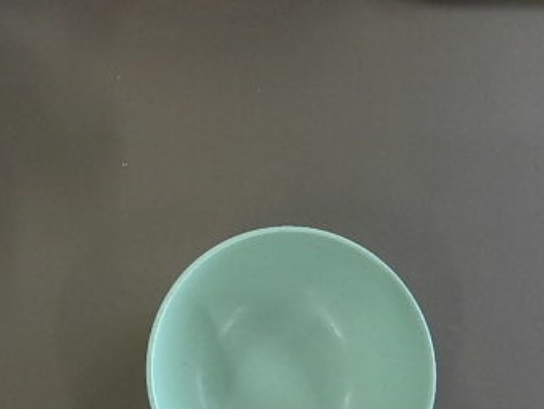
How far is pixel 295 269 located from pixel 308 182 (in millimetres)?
68

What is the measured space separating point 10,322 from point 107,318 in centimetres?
4.9

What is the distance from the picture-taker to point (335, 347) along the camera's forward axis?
39.2cm

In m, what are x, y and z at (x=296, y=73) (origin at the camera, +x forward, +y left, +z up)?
(0.448, -0.014, 0.076)

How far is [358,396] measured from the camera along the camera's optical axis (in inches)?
14.95

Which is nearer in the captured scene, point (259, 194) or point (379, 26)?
point (259, 194)

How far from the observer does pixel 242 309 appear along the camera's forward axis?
0.392 m

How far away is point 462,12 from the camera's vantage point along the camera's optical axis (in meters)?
0.478

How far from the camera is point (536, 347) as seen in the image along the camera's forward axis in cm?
41.7

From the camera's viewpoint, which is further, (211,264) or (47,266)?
(47,266)

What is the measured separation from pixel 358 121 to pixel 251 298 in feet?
0.417

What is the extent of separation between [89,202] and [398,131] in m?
0.182

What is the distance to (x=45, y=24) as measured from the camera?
43.4 cm

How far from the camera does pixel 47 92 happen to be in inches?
16.61

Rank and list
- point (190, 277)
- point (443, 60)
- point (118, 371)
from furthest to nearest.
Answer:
1. point (443, 60)
2. point (118, 371)
3. point (190, 277)

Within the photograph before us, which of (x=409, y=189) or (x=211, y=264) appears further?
(x=409, y=189)

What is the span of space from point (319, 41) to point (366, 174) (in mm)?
86

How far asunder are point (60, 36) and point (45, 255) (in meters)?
0.129

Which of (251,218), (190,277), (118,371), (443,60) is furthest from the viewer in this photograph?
(443,60)

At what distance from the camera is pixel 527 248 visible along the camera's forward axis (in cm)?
43.5

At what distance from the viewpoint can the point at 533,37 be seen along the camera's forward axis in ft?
1.573

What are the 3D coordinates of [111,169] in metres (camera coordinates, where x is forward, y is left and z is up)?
(0.413, 0.088, 0.019)

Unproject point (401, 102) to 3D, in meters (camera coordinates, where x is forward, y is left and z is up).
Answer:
(0.453, -0.076, 0.060)
